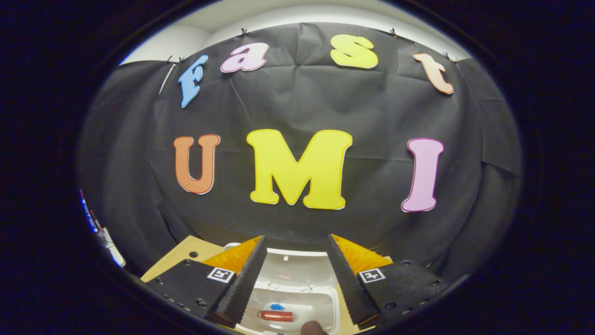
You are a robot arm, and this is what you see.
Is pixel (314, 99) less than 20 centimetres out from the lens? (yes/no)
No
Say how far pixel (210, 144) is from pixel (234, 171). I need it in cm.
Going straight from pixel (210, 144) to pixel (234, 171) covers 17.4 centimetres.
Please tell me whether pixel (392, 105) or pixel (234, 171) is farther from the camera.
Of pixel (392, 105) and pixel (234, 171), the one sitting further away is pixel (234, 171).
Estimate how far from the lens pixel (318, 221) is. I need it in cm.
The camera sees pixel (318, 221) at a depth of 50.9 centimetres.
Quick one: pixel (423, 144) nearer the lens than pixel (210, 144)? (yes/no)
Yes
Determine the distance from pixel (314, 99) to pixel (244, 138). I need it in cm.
The actual distance between pixel (314, 99) and pixel (244, 138) is close to 29.4 centimetres.
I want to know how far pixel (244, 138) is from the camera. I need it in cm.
In camera coordinates, pixel (244, 138) has a depth of 50.6 centimetres.
